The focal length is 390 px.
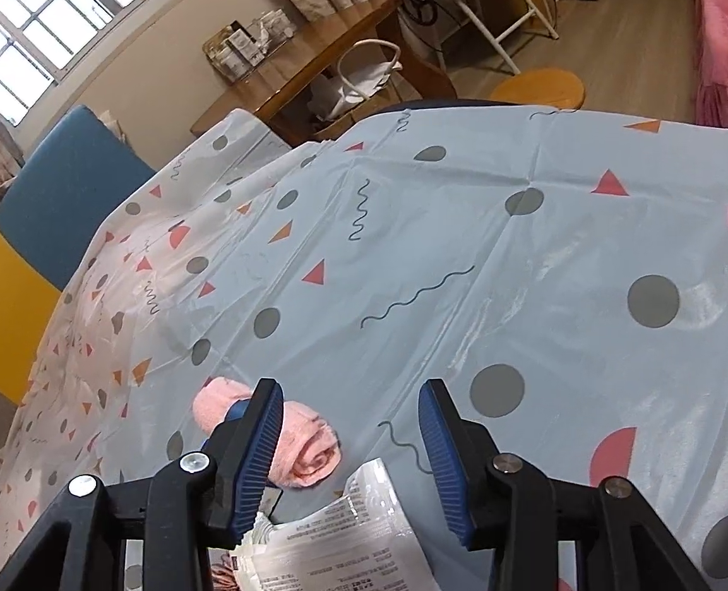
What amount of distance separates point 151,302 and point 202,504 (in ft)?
1.40

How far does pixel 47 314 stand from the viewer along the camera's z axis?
0.74 meters

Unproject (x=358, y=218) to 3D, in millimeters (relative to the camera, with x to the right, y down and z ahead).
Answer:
(-5, -70, 351)

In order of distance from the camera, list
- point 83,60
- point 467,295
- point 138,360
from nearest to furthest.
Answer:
point 467,295 → point 138,360 → point 83,60

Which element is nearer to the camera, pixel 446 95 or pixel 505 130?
pixel 505 130

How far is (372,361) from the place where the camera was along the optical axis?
0.26 metres

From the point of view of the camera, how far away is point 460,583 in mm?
150

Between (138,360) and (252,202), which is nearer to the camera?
(138,360)

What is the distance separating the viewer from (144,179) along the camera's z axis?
2.644 ft

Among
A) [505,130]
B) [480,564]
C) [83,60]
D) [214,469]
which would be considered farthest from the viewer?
[83,60]

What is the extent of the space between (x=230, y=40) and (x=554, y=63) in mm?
1171

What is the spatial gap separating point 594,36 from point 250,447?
1.80m

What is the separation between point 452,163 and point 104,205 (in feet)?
2.74

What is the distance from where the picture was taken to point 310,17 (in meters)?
1.04

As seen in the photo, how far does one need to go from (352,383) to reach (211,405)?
10.8cm

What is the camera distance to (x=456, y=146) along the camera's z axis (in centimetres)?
33.1

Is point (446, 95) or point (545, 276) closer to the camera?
point (545, 276)

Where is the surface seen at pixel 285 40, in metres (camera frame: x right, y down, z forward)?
(-0.253, -0.839, 1.056)

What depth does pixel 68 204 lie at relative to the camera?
28.29 inches

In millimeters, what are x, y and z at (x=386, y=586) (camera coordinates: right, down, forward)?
(12, 144, 152)

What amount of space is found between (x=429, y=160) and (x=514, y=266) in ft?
0.50

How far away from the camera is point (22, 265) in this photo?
0.68 meters

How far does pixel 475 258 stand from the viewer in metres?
0.26
